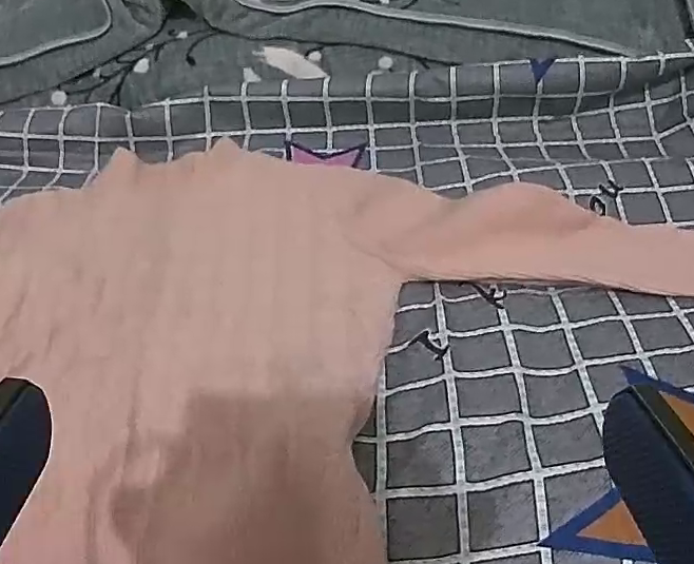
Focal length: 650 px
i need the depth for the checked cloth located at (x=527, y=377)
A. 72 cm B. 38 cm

B

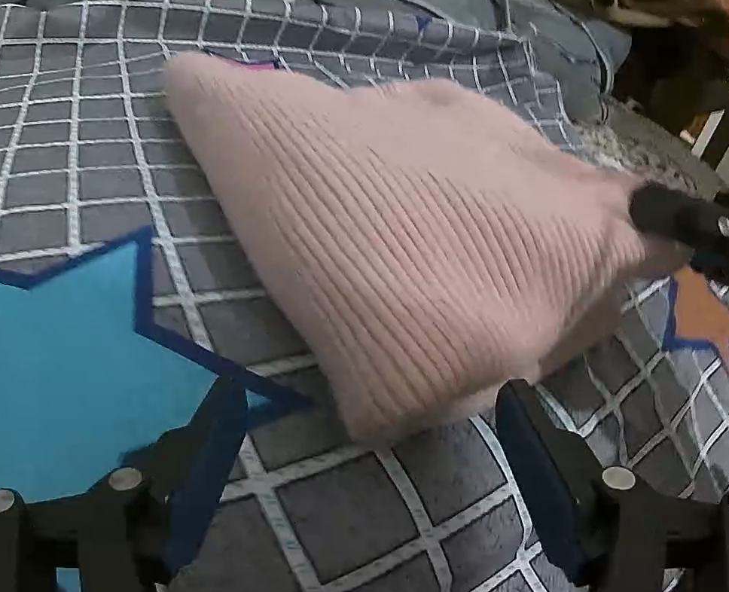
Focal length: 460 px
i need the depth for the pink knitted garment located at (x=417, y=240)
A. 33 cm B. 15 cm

B

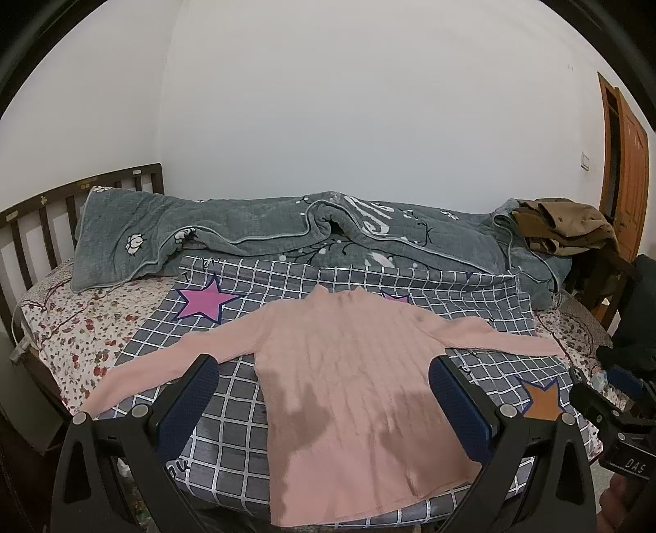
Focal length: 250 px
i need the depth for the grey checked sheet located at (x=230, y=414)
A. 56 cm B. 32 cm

B

